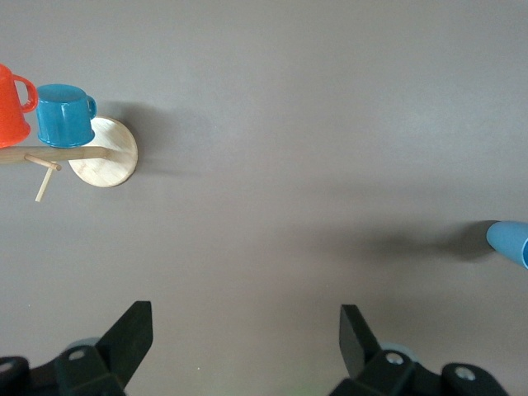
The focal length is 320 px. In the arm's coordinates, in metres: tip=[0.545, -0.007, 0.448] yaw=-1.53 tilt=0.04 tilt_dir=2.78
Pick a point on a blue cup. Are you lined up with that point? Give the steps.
Blue cup: pixel (67, 110)
Where the gripper would land: (264, 205)
Error right in the picture ≈ -0.267 m
Error up in the picture ≈ 0.159 m
Picture right, in the arm's axes = (cos(yaw), sin(yaw)) = (cos(-1.53), sin(-1.53)) = (0.041, -0.999)
Picture up, in the arm's axes = (-sin(yaw), cos(yaw)) = (0.999, 0.041)
Move = error right × picture right + error up × picture up = -0.267 × (0.041, -0.999) + 0.159 × (0.999, 0.041) = (0.148, 0.273) m
Target = tip + move = (0.545, -0.007) + (0.148, 0.273) = (0.693, 0.266) m
Distance to move = √(0.148² + 0.273²) = 0.311 m
Lined up (within 0.02 m)? 0.311 ≥ 0.02, so no
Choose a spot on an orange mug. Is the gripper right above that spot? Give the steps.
Orange mug: pixel (15, 129)
Where the gripper would land: (264, 205)
Error right in the picture ≈ -0.259 m
Error up in the picture ≈ 0.123 m
Picture right, in the arm's axes = (cos(yaw), sin(yaw)) = (cos(-1.53), sin(-1.53)) = (0.041, -0.999)
Picture up, in the arm's axes = (-sin(yaw), cos(yaw)) = (0.999, 0.041)
Move = error right × picture right + error up × picture up = -0.259 × (0.041, -0.999) + 0.123 × (0.999, 0.041) = (0.112, 0.264) m
Target = tip + move = (0.545, -0.007) + (0.112, 0.264) = (0.657, 0.257) m
Distance to move = √(0.112² + 0.264²) = 0.287 m
Lined up (within 0.02 m)? 0.287 ≥ 0.02, so no
